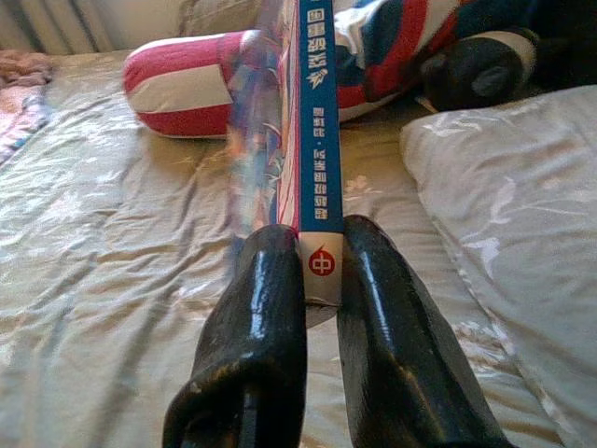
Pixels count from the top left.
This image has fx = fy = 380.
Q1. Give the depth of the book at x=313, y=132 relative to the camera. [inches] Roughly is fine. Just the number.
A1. 4

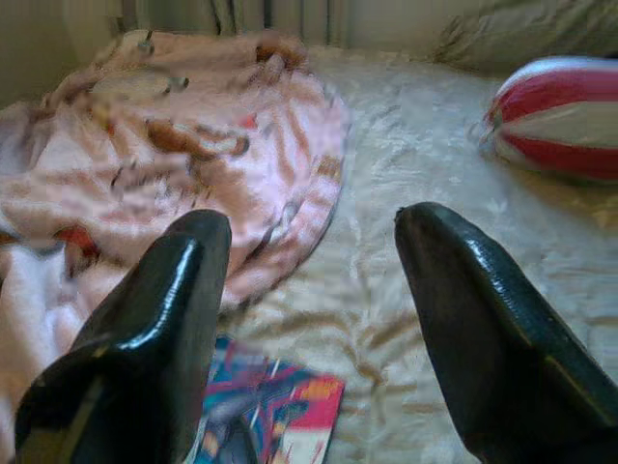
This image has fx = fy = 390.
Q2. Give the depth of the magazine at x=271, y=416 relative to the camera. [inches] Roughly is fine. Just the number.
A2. 14

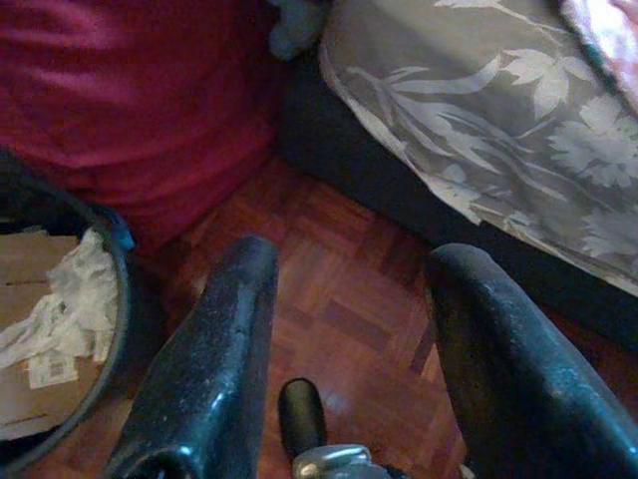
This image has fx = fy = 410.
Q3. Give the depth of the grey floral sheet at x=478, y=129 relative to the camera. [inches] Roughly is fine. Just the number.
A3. 17

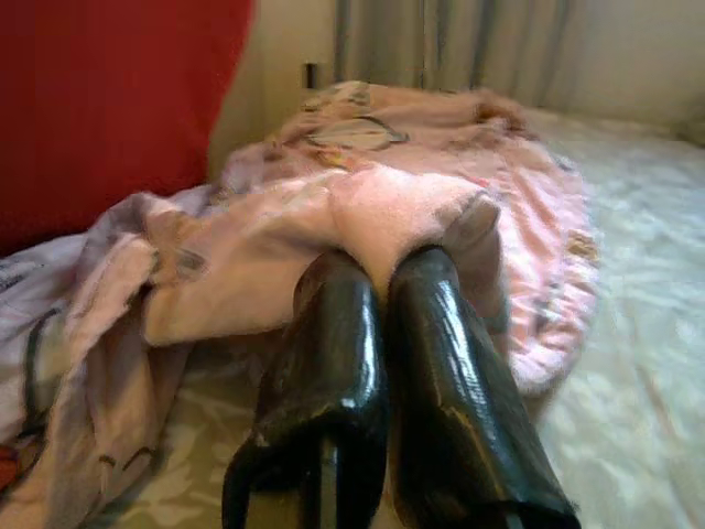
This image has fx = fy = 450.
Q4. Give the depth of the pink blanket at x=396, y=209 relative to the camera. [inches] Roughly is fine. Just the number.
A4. 3

